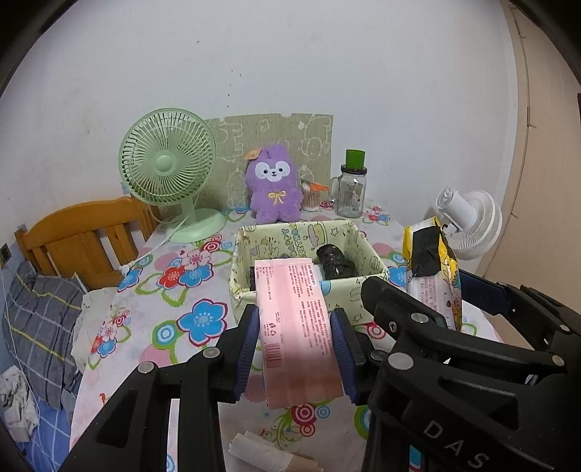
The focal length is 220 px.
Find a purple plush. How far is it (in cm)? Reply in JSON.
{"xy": [274, 183], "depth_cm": 54.7}
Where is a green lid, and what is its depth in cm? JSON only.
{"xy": [355, 159], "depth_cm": 52.8}
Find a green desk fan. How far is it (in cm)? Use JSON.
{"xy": [167, 171], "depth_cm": 37.0}
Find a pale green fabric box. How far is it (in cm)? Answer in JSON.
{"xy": [349, 291], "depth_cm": 25.8}
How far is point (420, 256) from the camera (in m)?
0.107
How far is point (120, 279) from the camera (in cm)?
67.6
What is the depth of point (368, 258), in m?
0.311
